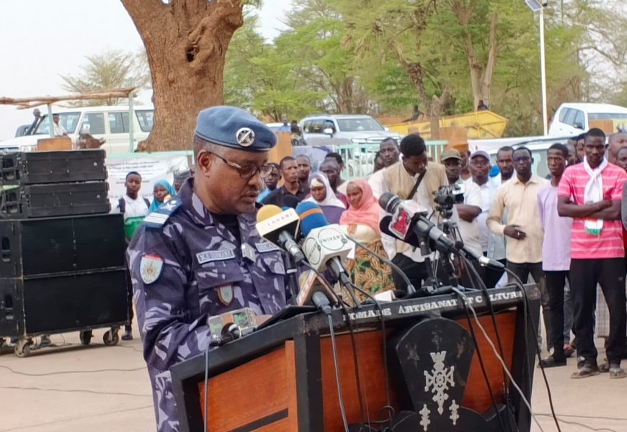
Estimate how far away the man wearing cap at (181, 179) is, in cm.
1267.2
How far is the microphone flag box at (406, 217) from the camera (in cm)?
320.7
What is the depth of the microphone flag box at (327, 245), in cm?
256.2
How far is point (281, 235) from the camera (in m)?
2.656
